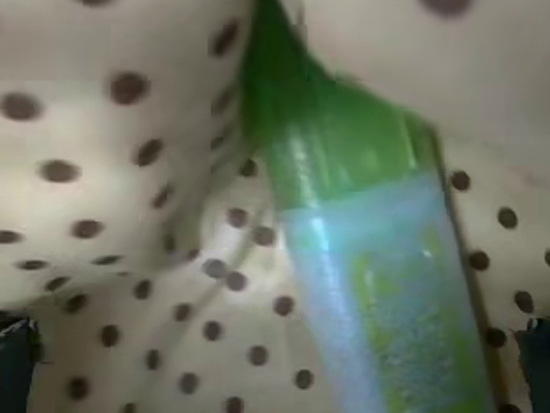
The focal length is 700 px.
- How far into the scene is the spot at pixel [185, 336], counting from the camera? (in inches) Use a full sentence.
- The estimated depth of the spot at pixel [185, 336] from the camera is 4.4 in.
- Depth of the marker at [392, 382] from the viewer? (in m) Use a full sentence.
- The estimated depth of the marker at [392, 382] from the camera is 0.103 m.
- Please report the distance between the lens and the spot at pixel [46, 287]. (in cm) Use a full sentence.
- Relative to the camera, the spot at pixel [46, 287] sits at a depth of 10.0 cm.
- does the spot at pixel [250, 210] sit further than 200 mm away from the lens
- no
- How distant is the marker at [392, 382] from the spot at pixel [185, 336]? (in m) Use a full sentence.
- The vector from the spot at pixel [185, 336] to the marker at [392, 382] has a length of 0.034 m.
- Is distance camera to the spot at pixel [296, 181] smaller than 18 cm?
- yes
